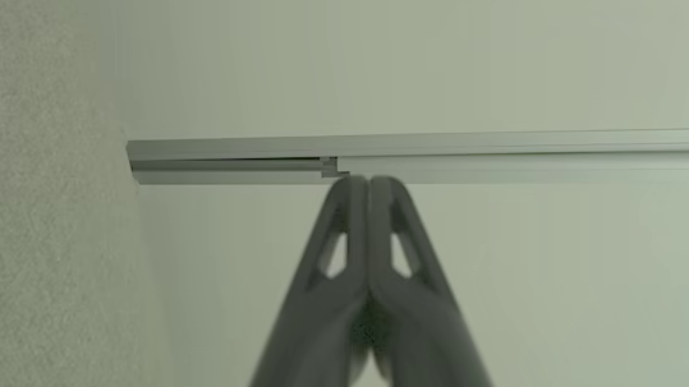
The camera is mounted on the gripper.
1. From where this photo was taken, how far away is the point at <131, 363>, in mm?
Around 427 mm.
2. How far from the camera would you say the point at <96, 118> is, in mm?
That's 379 mm.
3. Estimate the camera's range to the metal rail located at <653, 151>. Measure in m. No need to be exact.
The camera is 0.75 m from the metal rail located at <653, 151>.
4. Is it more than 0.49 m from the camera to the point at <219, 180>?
Yes.
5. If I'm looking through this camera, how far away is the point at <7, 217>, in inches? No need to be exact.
Around 11 in.
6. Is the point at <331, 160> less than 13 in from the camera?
No.
